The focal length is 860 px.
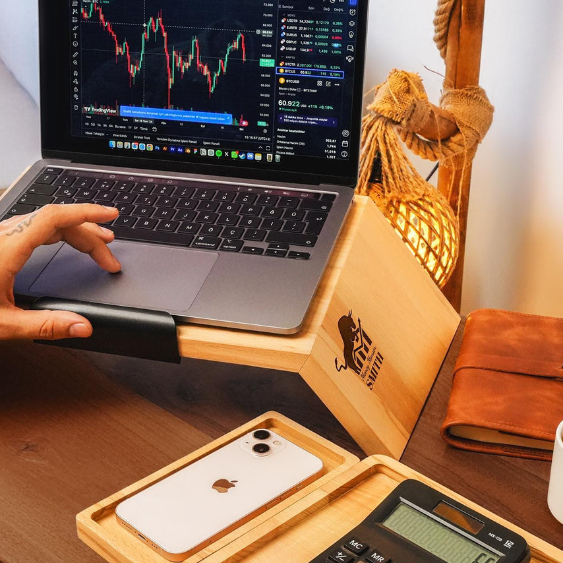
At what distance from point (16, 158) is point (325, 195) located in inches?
41.9

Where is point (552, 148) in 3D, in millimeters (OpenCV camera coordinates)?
(403, -198, 1292)

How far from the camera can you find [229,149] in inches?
37.5

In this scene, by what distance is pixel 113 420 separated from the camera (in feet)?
2.75

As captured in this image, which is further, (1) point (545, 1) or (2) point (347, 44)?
(1) point (545, 1)

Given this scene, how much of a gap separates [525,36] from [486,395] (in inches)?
26.9

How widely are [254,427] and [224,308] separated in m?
0.12

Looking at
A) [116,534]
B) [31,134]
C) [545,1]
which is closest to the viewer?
[116,534]

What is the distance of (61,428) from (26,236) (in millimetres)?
187

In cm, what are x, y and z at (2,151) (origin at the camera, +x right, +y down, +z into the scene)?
(-58, -27, 179)

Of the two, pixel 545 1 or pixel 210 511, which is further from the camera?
pixel 545 1

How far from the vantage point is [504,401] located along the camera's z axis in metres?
0.79

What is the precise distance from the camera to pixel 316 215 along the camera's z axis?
34.7 inches

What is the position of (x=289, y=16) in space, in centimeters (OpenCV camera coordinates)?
(1, -27, 90)

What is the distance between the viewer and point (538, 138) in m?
1.31

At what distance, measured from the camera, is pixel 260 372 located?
92 cm

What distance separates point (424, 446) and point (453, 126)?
549 millimetres

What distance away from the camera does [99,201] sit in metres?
0.93

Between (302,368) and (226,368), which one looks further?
(226,368)

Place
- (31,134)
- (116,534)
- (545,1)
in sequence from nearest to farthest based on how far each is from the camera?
(116,534) < (545,1) < (31,134)

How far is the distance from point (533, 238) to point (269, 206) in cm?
63

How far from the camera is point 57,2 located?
95cm

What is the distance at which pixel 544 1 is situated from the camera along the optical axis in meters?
1.23
